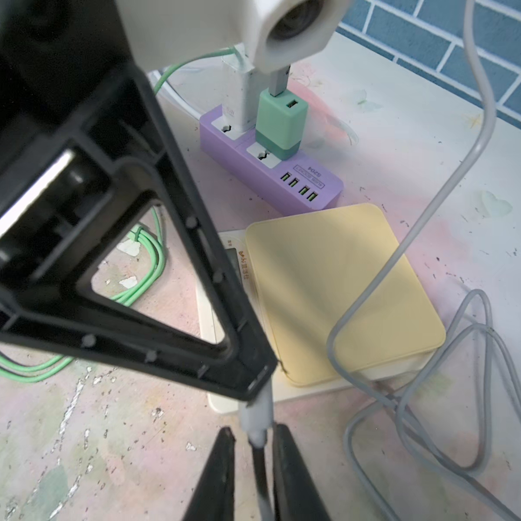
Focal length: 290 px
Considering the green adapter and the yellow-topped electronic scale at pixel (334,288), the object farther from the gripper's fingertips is the green adapter.
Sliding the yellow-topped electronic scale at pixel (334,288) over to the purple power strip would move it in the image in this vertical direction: up.
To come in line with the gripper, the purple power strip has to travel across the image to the left.
